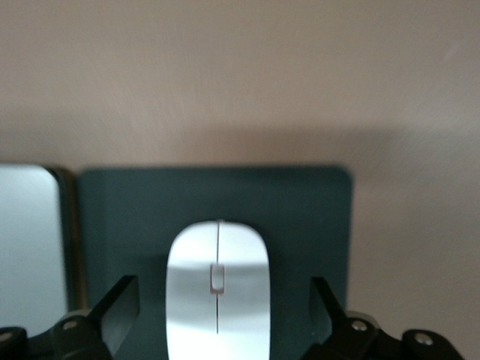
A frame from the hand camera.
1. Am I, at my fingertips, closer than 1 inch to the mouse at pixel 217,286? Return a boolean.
True
